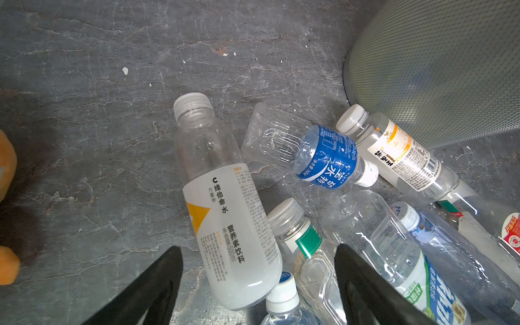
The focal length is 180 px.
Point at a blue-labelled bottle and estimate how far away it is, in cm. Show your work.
Position in the image: (313, 151)
Endpoints: (303, 180), (321, 126)
Apparent span = sqrt((321 - 303)**2 + (180 - 126)**2) = 57 px
Real span ~ 6.0 cm
Depth = focal length * real span / apparent span = 180 * 6.0 / 57 = 18.9 cm
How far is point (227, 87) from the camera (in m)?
0.254
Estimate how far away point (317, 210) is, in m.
0.237
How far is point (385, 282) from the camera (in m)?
0.068
